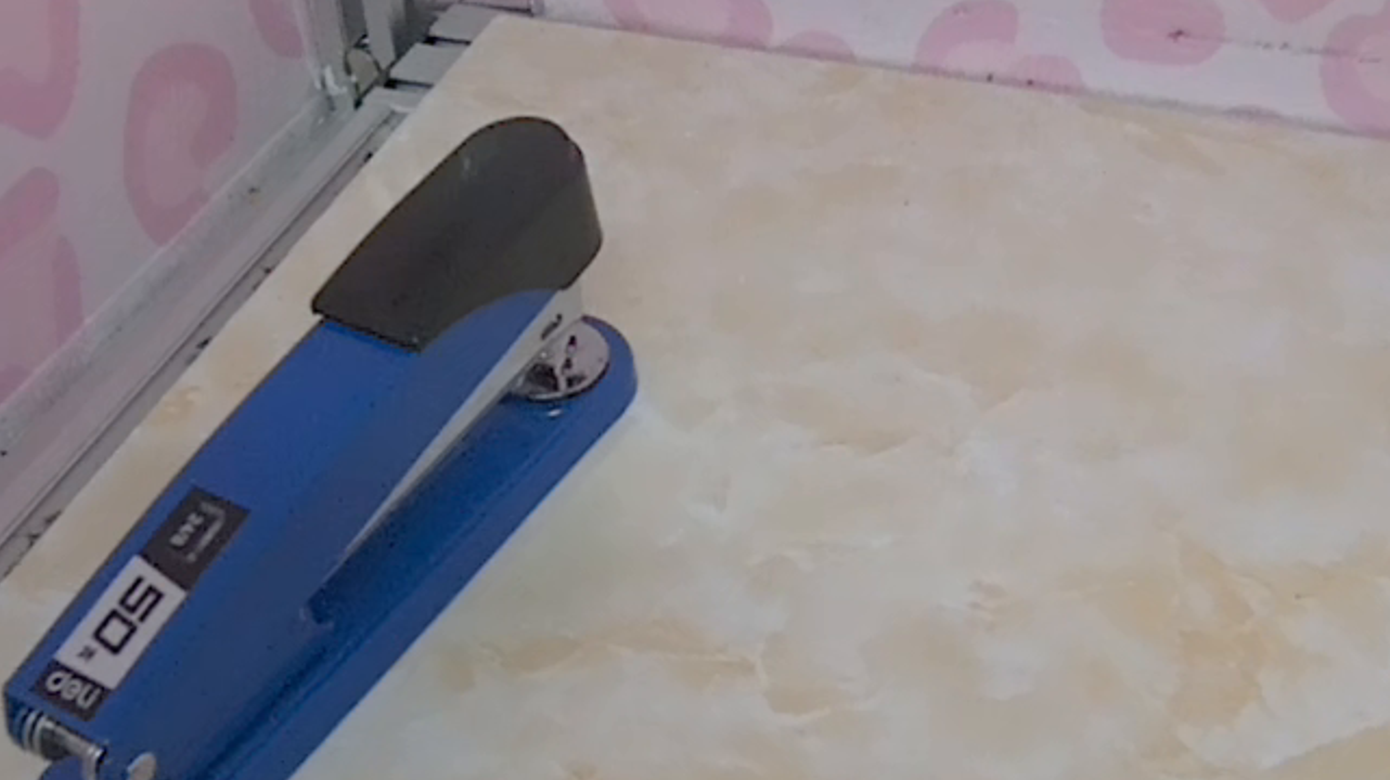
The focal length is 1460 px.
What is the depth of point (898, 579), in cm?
29.0
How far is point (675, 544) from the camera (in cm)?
29.7
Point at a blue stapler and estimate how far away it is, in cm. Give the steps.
Pixel: (449, 384)
Edges: (232, 414), (442, 605)
Apparent size = √((442 - 232)² + (605 - 414)²) = 284 px
Actual size ≈ 5.2 cm
Distance = focal length · actual size / apparent size = 1460 · 5.2 / 284 = 26.7 cm
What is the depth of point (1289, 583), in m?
0.288
